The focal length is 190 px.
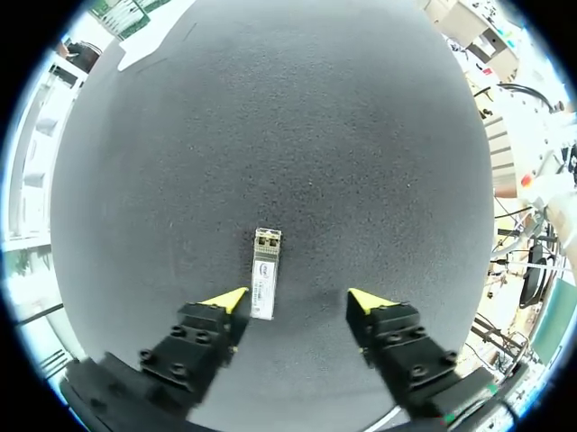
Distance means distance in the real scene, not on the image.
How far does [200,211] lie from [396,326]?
125mm

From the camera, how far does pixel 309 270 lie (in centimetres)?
11.2

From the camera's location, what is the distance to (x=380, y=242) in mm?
112

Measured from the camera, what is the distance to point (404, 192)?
111 mm

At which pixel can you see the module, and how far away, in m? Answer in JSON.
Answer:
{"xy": [263, 274], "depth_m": 0.102}

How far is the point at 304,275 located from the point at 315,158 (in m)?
0.07

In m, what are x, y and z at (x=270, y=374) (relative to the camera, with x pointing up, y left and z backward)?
(-0.124, 0.022, -0.113)

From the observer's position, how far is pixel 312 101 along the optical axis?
0.11m

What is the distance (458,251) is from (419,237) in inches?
1.94

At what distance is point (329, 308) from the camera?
0.11 m

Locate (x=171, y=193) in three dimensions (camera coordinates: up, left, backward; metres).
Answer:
(0.018, 0.087, -0.110)

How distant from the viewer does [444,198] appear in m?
0.11

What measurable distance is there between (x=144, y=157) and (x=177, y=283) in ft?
0.34

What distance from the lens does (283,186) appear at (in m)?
0.11

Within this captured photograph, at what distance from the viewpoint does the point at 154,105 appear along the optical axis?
10.8 centimetres
